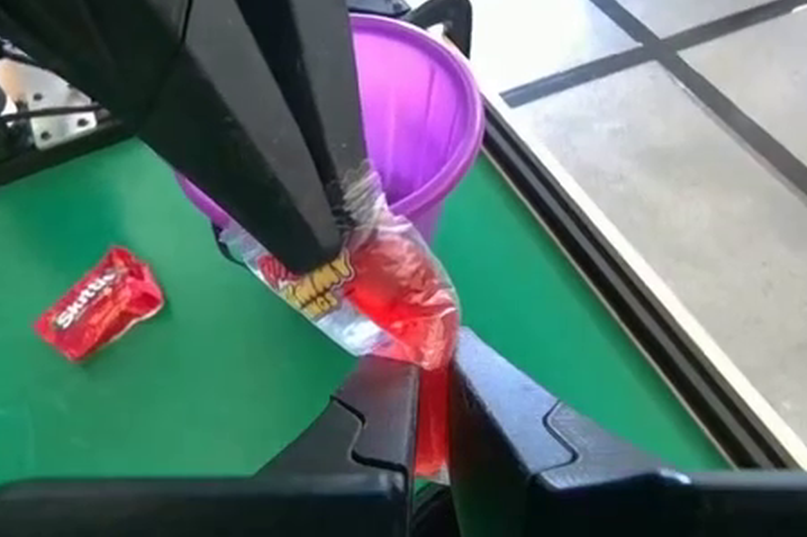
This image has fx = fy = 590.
Q: From where this photo was taken, how far away is the red pack seen at x=112, y=300?
A) 222 millimetres
B) 398 millimetres
A: B
Q: How long do you think the red pack seen at x=112, y=300 is?
A) 78 millimetres
B) 289 millimetres
C) 150 millimetres
D) 556 millimetres
A: A
